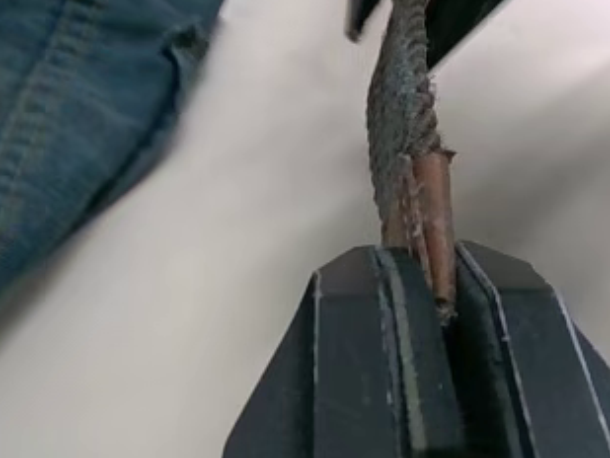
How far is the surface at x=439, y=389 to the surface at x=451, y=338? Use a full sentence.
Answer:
The estimated distance from the surface at x=451, y=338 to the surface at x=439, y=389 is 0.5 inches.
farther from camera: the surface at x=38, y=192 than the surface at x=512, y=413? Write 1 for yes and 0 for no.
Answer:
1
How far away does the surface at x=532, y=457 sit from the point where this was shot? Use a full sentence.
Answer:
The surface at x=532, y=457 has a depth from the camera of 2.3 inches.
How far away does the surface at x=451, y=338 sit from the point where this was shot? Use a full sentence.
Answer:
From the lens, the surface at x=451, y=338 is about 3.0 inches away.
